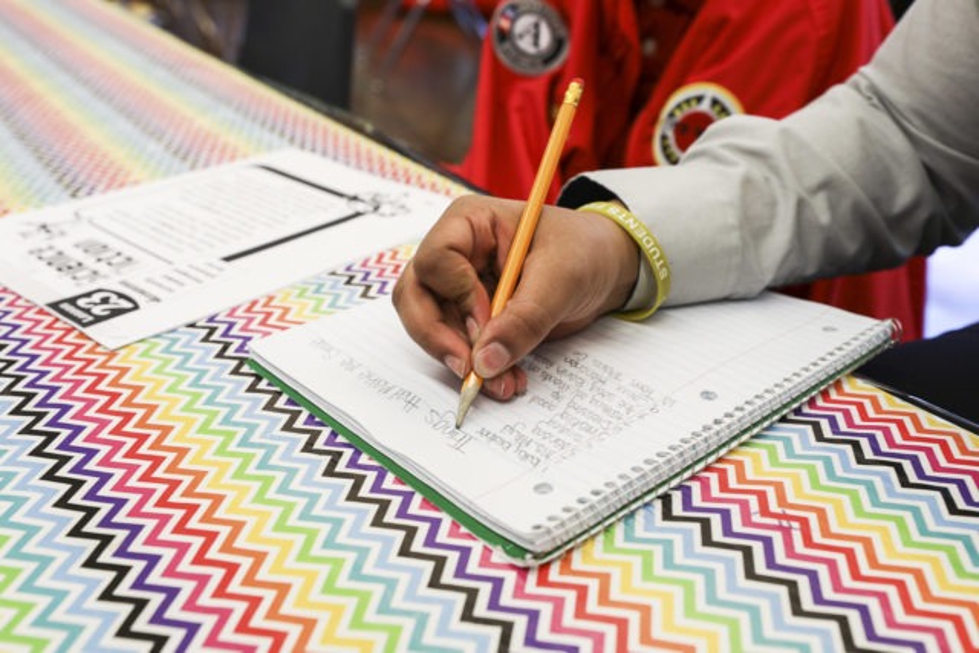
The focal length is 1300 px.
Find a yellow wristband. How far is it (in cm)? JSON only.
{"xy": [646, 250], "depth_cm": 66.4}
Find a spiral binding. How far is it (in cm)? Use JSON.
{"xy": [710, 442], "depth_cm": 56.4}
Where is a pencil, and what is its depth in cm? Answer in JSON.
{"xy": [526, 228], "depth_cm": 62.0}
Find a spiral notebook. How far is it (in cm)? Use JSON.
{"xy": [568, 409], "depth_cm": 58.2}
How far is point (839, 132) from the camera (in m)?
0.742
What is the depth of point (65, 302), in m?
0.679
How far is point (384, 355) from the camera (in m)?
0.622
